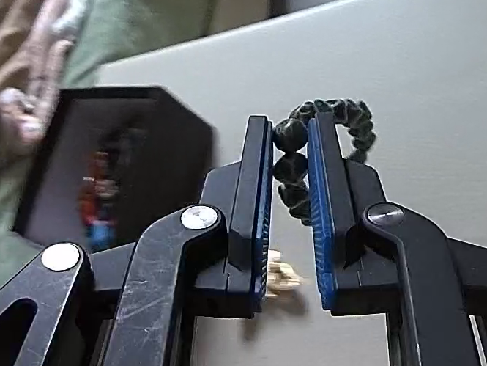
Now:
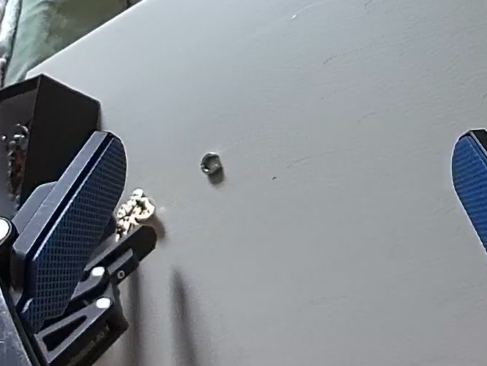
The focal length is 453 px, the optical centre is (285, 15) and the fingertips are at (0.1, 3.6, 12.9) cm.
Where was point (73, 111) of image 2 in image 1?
[186, 136]
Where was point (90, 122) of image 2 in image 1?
[201, 153]
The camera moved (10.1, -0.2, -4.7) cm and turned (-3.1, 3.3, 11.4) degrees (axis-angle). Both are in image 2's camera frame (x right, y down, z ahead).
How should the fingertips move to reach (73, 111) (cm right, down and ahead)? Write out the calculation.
In image 1: (186, 136)
Lens distortion: too large to triangulate
Estimated depth ≈ 31.3 cm
Right of the camera ≈ -16.2 cm
Down from the camera ≈ 7.4 cm
Offset = (right, down, depth) − fingertips = (-16.2, 7.4, 31.3) − (0.1, 3.6, 12.9) = (-16.3, 3.8, 18.4) cm
If I closed now, would that point be between the fingertips? no
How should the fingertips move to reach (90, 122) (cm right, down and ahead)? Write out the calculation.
In image 1: (201, 153)
Lens distortion: too large to triangulate
Estimated depth ≈ 32.5 cm
Right of the camera ≈ -15.3 cm
Down from the camera ≈ 8.4 cm
Offset = (right, down, depth) − fingertips = (-15.3, 8.4, 32.5) − (0.1, 3.6, 12.9) = (-15.4, 4.8, 19.6) cm
If I closed now, would that point be between the fingertips? no
